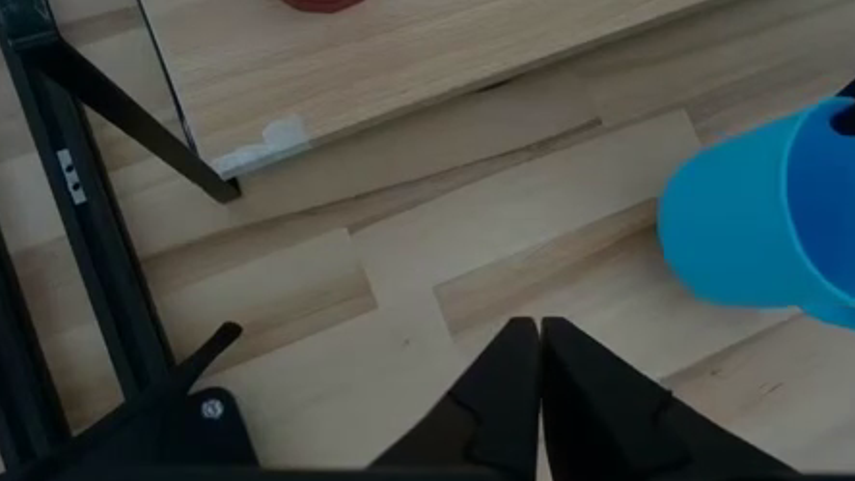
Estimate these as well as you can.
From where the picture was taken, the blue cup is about 328 mm away.
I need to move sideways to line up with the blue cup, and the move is 162 mm right.
